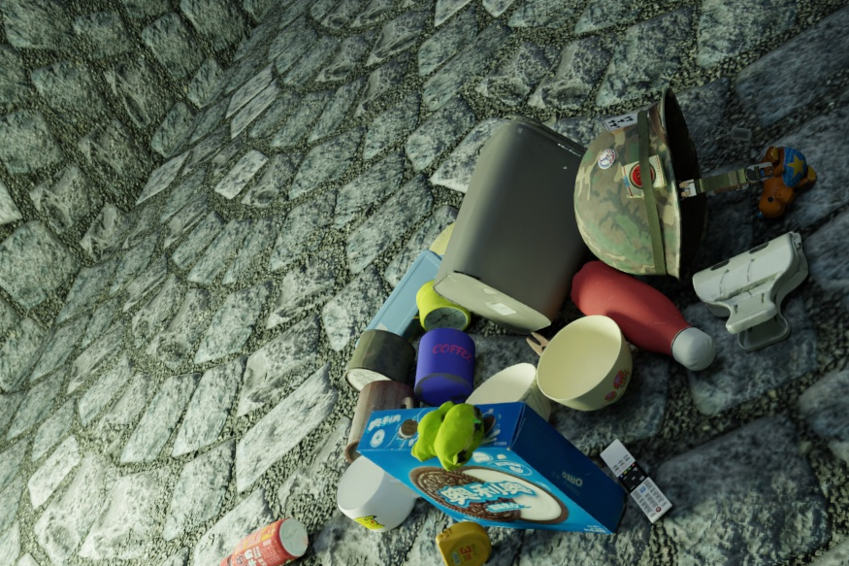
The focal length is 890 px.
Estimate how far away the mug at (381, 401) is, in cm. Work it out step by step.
Edge pixels: (344, 451), (412, 390)
True size across the line of sight ~ 12.7 cm
Apparent size = sqrt((412 - 344)**2 + (451 - 390)**2) = 91 px
Depth = focal length * true size / apparent size = 890 * 12.7 / 91 = 124.2 cm
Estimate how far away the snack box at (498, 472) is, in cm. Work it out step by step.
Edge pixels: (356, 460), (607, 475)
True size across the line of sight ~ 27.7 cm
Apparent size = sqrt((607 - 356)**2 + (475 - 460)**2) = 251 px
Depth = focal length * true size / apparent size = 890 * 27.7 / 251 = 98.2 cm
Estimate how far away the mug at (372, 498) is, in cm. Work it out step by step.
Edge pixels: (341, 475), (405, 519)
True size across the line of sight ~ 10.2 cm
Apparent size = sqrt((405 - 341)**2 + (519 - 475)**2) = 78 px
Depth = focal length * true size / apparent size = 890 * 10.2 / 78 = 116.4 cm
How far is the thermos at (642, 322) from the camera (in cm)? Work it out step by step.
Edge pixels: (575, 273), (714, 359)
True size across the line of sight ~ 19.6 cm
Apparent size = sqrt((714 - 575)**2 + (359 - 273)**2) = 163 px
Depth = focal length * true size / apparent size = 890 * 19.6 / 163 = 107.0 cm
